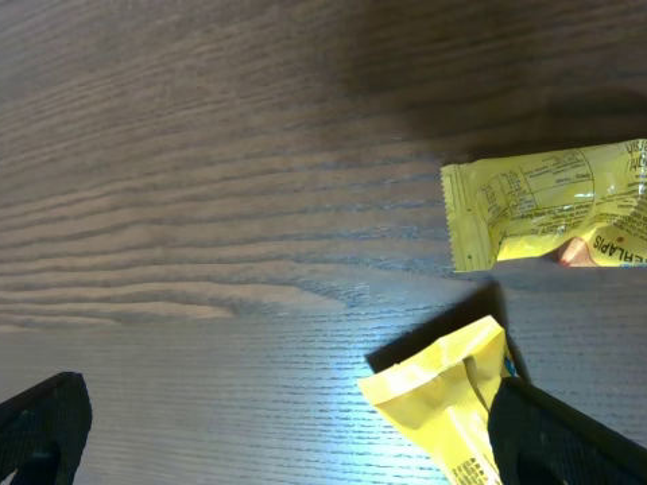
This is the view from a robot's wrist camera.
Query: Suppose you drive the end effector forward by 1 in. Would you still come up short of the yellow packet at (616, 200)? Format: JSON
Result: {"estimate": true}
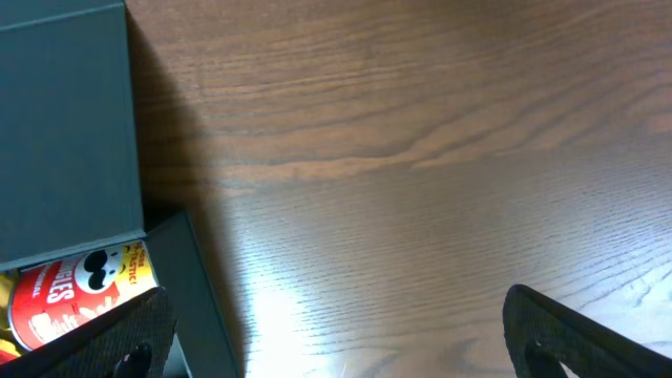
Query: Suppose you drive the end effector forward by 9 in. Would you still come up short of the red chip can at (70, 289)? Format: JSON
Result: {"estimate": false}
